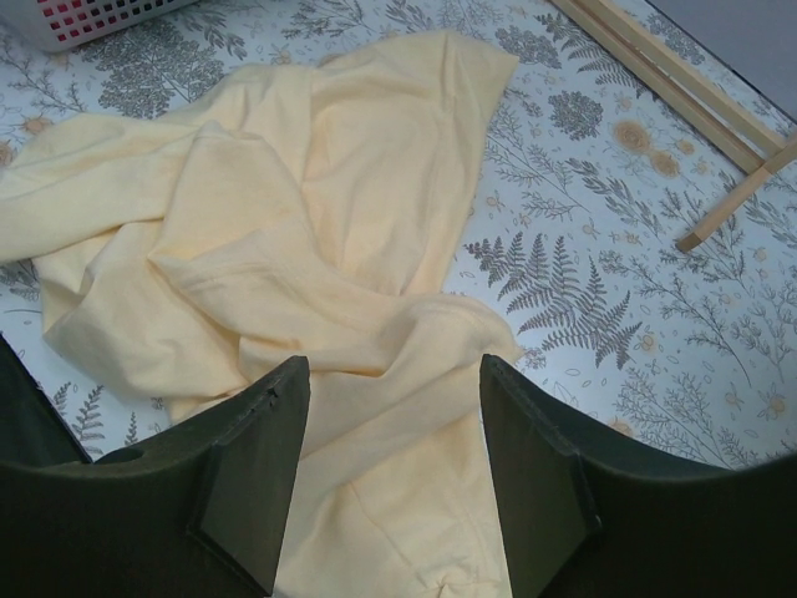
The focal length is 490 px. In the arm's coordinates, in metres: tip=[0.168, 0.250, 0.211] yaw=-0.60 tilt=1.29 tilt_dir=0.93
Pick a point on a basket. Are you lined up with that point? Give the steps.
Basket: pixel (56, 25)
Where the gripper would land, going straight down: (363, 431)
Gap right in the image ≈ -0.243 m
Gap up in the image ≈ 0.302 m
Image right, in the arm's axes = (cos(yaw), sin(yaw)) = (cos(-0.60), sin(-0.60)) = (0.825, -0.565)
Image up, in the arm's axes = (-sin(yaw), cos(yaw)) = (0.565, 0.825)
Move = gap right × image right + gap up × image up = -0.243 × (0.825, -0.565) + 0.302 × (0.565, 0.825) = (-0.030, 0.386) m
Target = tip + move = (0.168, 0.250) + (-0.030, 0.386) = (0.138, 0.636) m
Length of the move = √((-0.030)² + 0.386²) = 0.387 m
Lined up (within 0.02 m)? 0.387 ≥ 0.02, so no
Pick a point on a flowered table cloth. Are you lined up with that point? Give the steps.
Flowered table cloth: pixel (670, 345)
Where the gripper would land, going straight down: (363, 431)
Gap right in the image ≈ 0.255 m
Gap up in the image ≈ 0.086 m
Image right, in the arm's axes = (cos(yaw), sin(yaw)) = (cos(-0.60), sin(-0.60)) = (0.825, -0.565)
Image up, in the arm's axes = (-sin(yaw), cos(yaw)) = (0.565, 0.825)
Move = gap right × image right + gap up × image up = 0.255 × (0.825, -0.565) + 0.086 × (0.565, 0.825) = (0.259, -0.073) m
Target = tip + move = (0.168, 0.250) + (0.259, -0.073) = (0.427, 0.177) m
Length of the move = √(0.259² + (-0.073)²) = 0.269 m
Lined up (within 0.02 m)? 0.269 ≥ 0.02, so no
